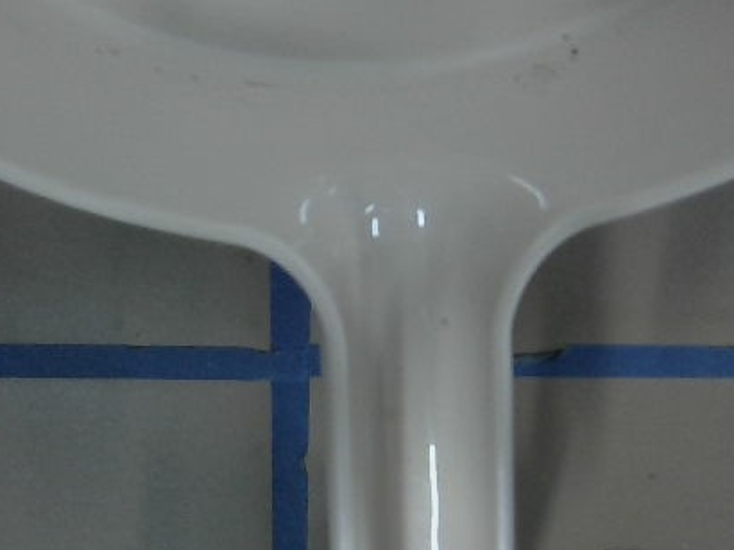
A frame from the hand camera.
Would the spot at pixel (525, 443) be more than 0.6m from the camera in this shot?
No.

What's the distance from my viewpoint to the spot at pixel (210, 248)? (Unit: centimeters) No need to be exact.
It's 19cm away.

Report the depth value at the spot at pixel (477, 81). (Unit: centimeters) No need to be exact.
Maybe 16cm.

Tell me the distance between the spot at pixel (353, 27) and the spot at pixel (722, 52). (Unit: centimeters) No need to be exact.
About 7cm apart.

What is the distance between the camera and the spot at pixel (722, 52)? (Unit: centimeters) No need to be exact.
Its depth is about 14cm.

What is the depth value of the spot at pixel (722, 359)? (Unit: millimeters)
217mm, roughly.

